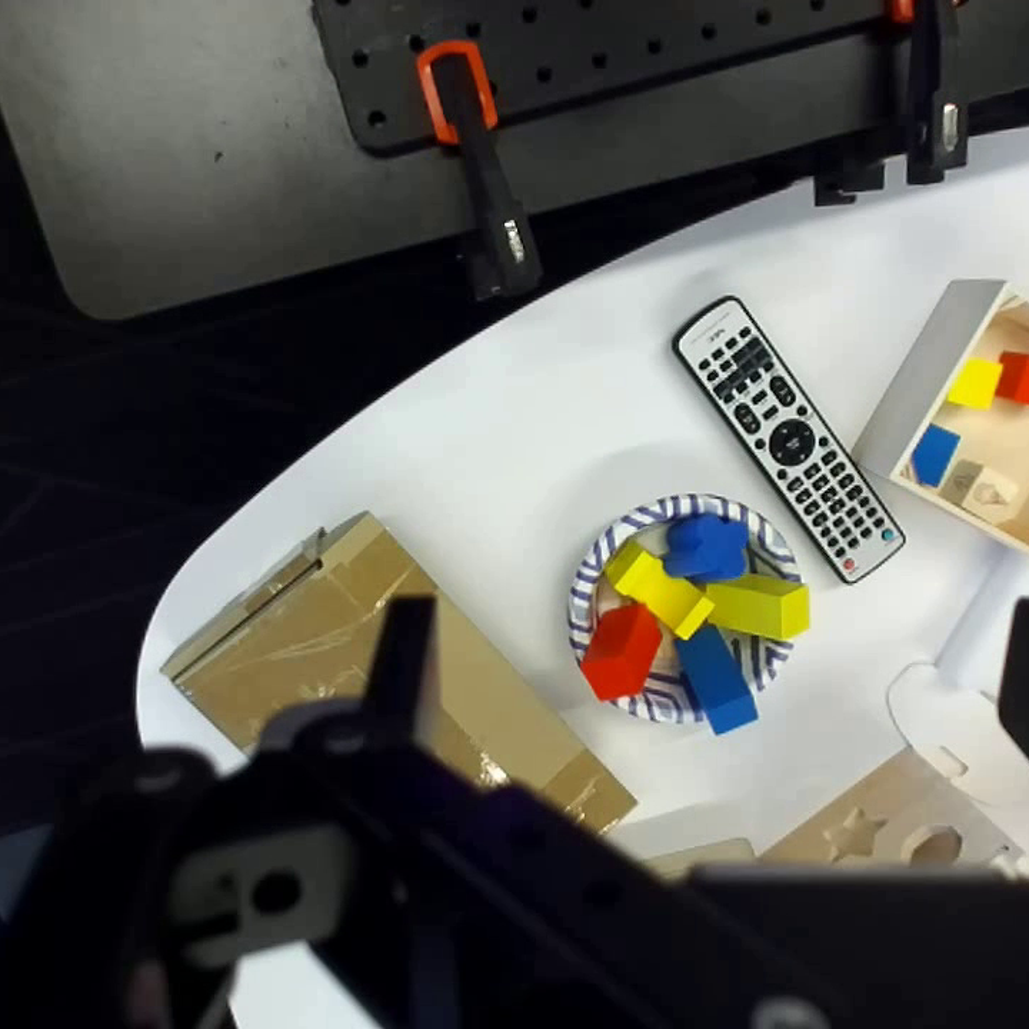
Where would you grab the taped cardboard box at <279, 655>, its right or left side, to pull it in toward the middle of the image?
Right
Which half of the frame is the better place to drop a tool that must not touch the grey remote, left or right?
Left
